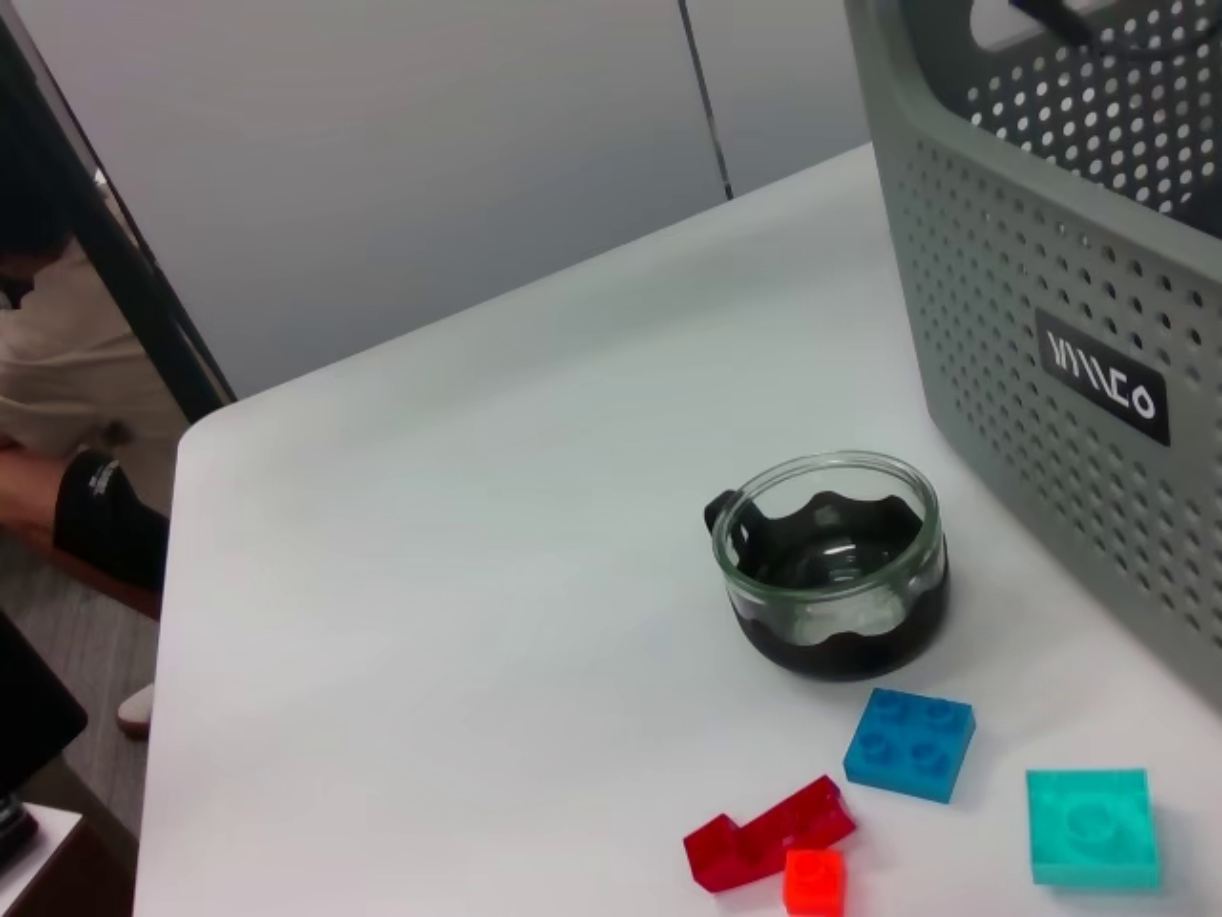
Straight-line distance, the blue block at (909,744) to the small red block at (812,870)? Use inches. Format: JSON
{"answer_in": 2.0}

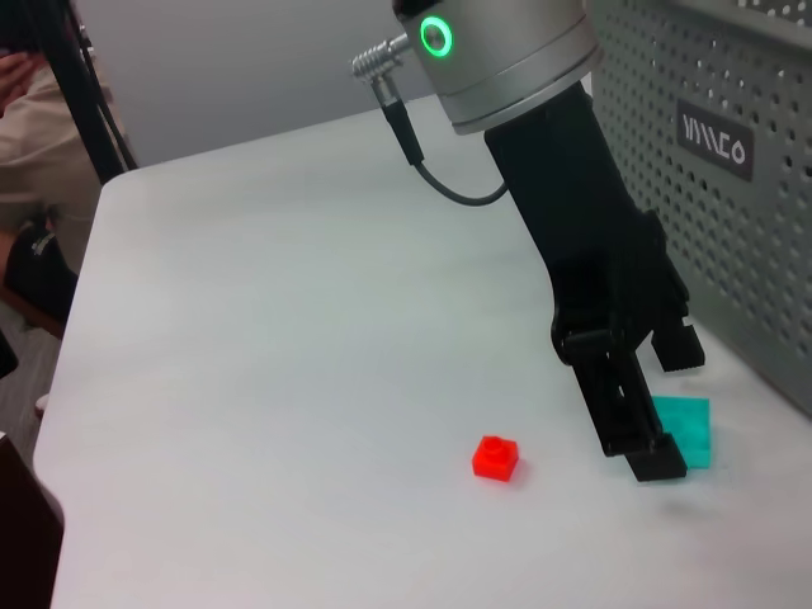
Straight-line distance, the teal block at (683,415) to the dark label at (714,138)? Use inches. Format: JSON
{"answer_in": 4.6}

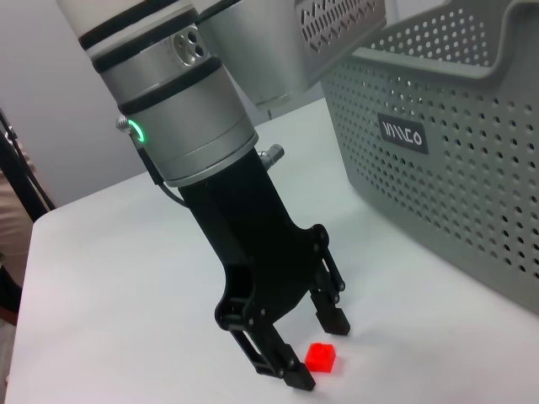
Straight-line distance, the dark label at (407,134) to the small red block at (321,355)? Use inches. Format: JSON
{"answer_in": 6.2}

